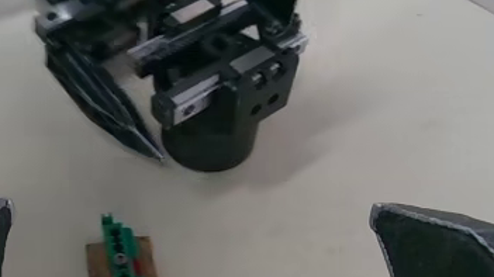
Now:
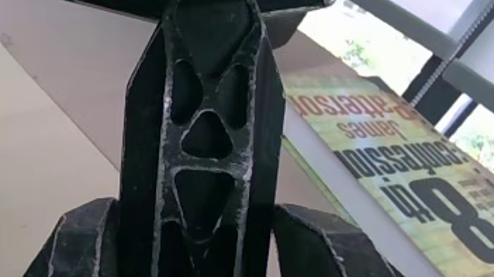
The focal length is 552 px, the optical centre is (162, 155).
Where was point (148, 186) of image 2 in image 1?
moved
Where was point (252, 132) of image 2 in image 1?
moved
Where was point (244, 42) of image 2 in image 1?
moved
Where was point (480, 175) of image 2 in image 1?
out of view
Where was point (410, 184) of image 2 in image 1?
out of view
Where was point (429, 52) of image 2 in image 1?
out of view
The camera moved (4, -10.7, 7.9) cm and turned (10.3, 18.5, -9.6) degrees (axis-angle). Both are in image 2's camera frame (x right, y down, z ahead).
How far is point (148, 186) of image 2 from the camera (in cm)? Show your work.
Same point in image 1: it moved, so can't triangulate
Depth ≈ 8.7 cm
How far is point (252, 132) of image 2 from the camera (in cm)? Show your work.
Same point in image 1: it moved, so can't triangulate
Depth ≈ 8.7 cm
